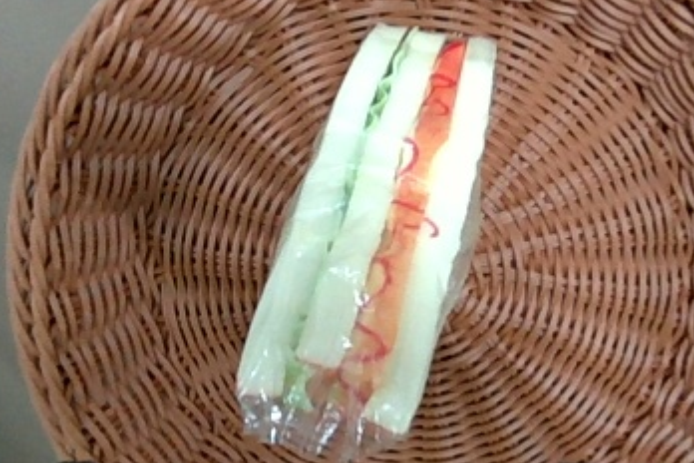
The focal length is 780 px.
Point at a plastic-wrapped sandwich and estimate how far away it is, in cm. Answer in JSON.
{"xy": [365, 282], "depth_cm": 21.1}
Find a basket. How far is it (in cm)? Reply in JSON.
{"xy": [645, 326], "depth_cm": 30.4}
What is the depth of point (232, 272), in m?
0.310
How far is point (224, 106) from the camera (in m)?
0.304
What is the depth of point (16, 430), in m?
0.340
